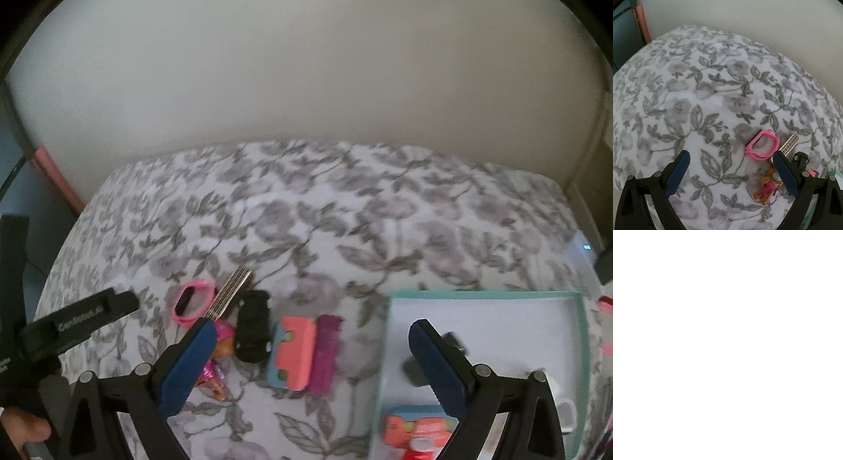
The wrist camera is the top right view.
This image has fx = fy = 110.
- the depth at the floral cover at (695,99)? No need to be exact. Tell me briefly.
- In this image, the depth of the floral cover at (695,99) is roughly 22 centimetres.
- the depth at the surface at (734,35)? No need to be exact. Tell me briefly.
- In this image, the depth of the surface at (734,35) is roughly 37 centimetres.
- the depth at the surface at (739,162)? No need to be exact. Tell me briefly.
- In this image, the depth of the surface at (739,162) is roughly 18 centimetres.
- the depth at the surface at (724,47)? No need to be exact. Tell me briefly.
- In this image, the depth of the surface at (724,47) is roughly 32 centimetres.
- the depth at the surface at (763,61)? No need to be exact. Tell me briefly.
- In this image, the depth of the surface at (763,61) is roughly 30 centimetres.
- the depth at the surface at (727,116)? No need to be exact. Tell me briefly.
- In this image, the depth of the surface at (727,116) is roughly 21 centimetres.
